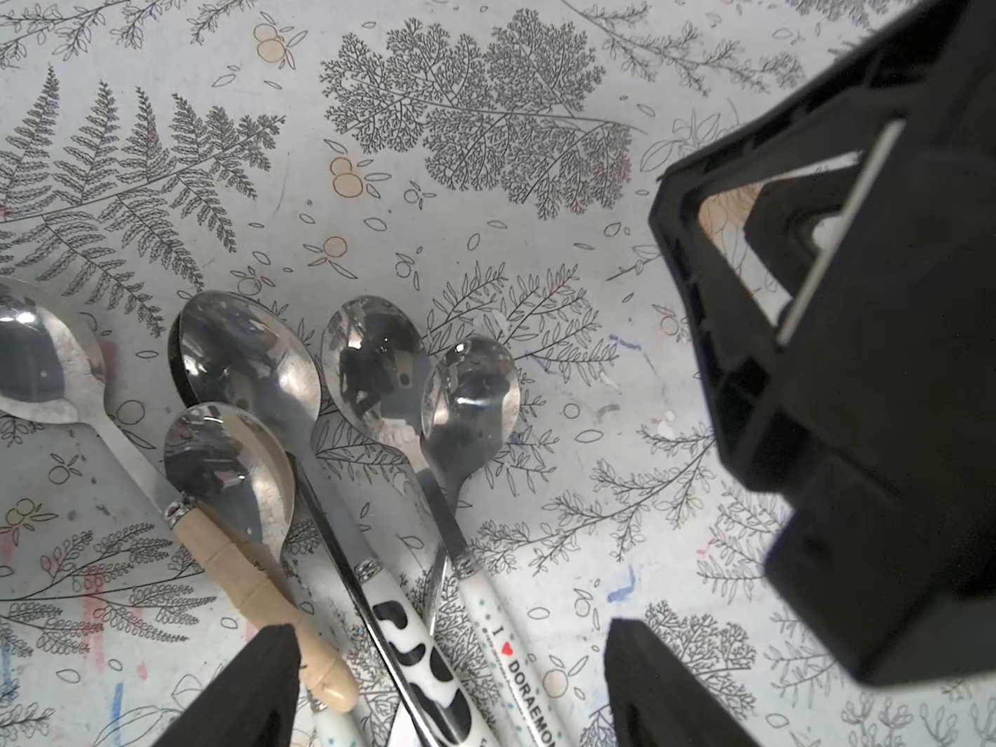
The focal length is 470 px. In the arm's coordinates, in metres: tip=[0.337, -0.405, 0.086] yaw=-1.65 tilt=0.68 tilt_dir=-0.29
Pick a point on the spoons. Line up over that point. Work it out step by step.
Spoons: at (239, 381)
Spot straight below the gripper: (411, 570)
Gap right in the image ≈ -0.058 m
Gap up in the image ≈ 0.059 m
Image right, in the arm's axes = (cos(yaw), sin(yaw)) = (cos(-1.65), sin(-1.65)) = (-0.079, -0.997)
Image up, in the arm's axes = (-sin(yaw), cos(yaw)) = (0.997, -0.079)
Move = gap right × image right + gap up × image up = -0.058 × (-0.079, -0.997) + 0.059 × (0.997, -0.079) = (0.063, 0.053) m
New position = tip + move = (0.337, -0.405) + (0.063, 0.053) = (0.400, -0.352) m
Length of the move = √(0.063² + 0.053²) = 0.082 m
Lined up to begin with (within 0.02 m)? 0.082 ≥ 0.02, so no
